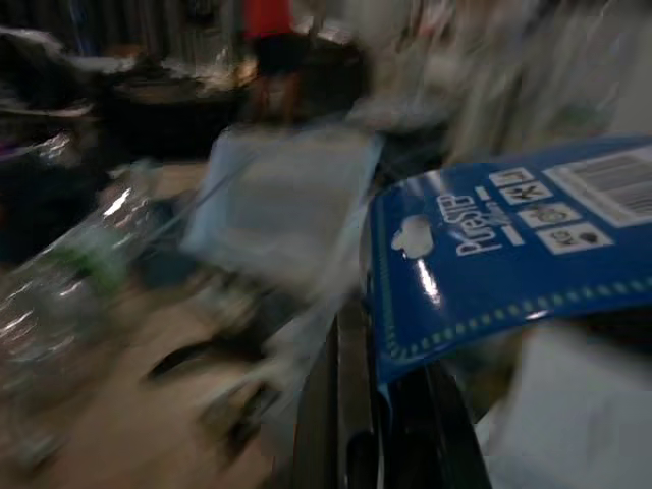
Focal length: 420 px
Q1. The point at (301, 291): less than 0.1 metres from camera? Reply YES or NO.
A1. NO.

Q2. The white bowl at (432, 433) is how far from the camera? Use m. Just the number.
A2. White bowl not visible.

